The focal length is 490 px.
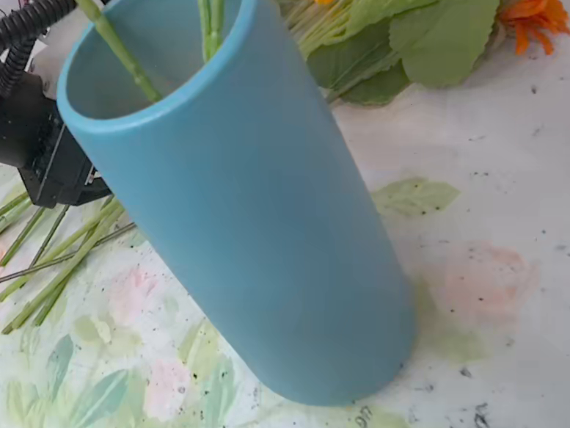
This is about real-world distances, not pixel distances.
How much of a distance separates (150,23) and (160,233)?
7.2cm

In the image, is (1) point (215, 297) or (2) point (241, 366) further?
(2) point (241, 366)

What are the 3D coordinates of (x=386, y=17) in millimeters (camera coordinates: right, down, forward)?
(64, -129, 390)

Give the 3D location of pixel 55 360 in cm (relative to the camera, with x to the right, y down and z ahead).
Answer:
(-17.7, 10.9, 35.3)

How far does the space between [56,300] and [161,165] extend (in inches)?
11.86

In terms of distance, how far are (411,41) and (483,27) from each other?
4.3cm

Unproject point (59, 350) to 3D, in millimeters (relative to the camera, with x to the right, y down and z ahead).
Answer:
(-175, 102, 356)

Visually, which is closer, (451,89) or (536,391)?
(536,391)

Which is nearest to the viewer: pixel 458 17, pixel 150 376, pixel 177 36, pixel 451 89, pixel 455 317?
pixel 177 36

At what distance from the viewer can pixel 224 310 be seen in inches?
8.20

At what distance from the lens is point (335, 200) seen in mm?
189

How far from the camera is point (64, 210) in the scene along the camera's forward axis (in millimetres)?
419

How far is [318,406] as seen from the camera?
28.6 cm

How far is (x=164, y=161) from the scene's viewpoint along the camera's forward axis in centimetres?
13.7

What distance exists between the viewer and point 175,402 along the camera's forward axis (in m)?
0.31

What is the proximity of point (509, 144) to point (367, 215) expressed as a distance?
16.6 cm

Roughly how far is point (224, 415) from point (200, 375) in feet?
0.10

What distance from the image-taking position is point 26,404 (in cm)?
33.9

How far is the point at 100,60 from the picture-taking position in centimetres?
16.6

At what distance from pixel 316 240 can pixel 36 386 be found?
280 mm

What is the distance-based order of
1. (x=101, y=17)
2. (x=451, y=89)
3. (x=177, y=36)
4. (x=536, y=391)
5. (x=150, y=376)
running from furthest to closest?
1. (x=451, y=89)
2. (x=150, y=376)
3. (x=536, y=391)
4. (x=177, y=36)
5. (x=101, y=17)

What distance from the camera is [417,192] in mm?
349

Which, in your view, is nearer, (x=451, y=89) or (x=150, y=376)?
(x=150, y=376)
